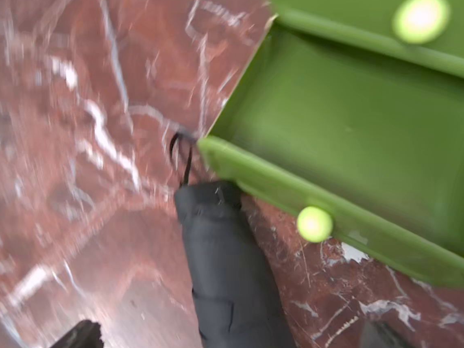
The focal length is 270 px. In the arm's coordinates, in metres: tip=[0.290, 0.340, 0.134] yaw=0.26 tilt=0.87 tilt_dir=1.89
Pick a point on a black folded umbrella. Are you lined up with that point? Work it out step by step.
Black folded umbrella: at (238, 309)
Going straight down, the gripper lands at: (240, 319)
Error right in the picture ≈ -0.002 m
Error up in the picture ≈ 0.006 m
Picture right, in the arm's axes = (cos(yaw), sin(yaw)) = (cos(0.26), sin(0.26)) = (0.966, 0.257)
Picture up, in the arm's axes = (-sin(yaw), cos(yaw)) = (-0.257, 0.966)
Move = error right * picture right + error up * picture up = -0.002 * (0.966, 0.257) + 0.006 * (-0.257, 0.966) = (-0.003, 0.005) m
New position = tip + move = (0.290, 0.340) + (-0.003, 0.005) = (0.287, 0.345) m
Distance to move = sqrt((-0.003)^2 + 0.005^2) = 0.006 m
Lined up (within 0.02 m)? 0.006 < 0.02, so yes
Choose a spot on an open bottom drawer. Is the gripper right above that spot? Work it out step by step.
Open bottom drawer: at (376, 149)
Going straight down, the gripper lands at: (240, 319)
Error right in the picture ≈ 0.120 m
Error up in the picture ≈ 0.127 m
Picture right, in the arm's axes = (cos(yaw), sin(yaw)) = (cos(0.26), sin(0.26)) = (0.966, 0.257)
Picture up, in the arm's axes = (-sin(yaw), cos(yaw)) = (-0.257, 0.966)
Move = error right * picture right + error up * picture up = 0.120 * (0.966, 0.257) + 0.127 * (-0.257, 0.966) = (0.083, 0.154) m
New position = tip + move = (0.290, 0.340) + (0.083, 0.154) = (0.373, 0.494) m
Distance to move = sqrt(0.083^2 + 0.154^2) = 0.175 m
Lined up (within 0.02 m)? 0.175 >= 0.02, so no
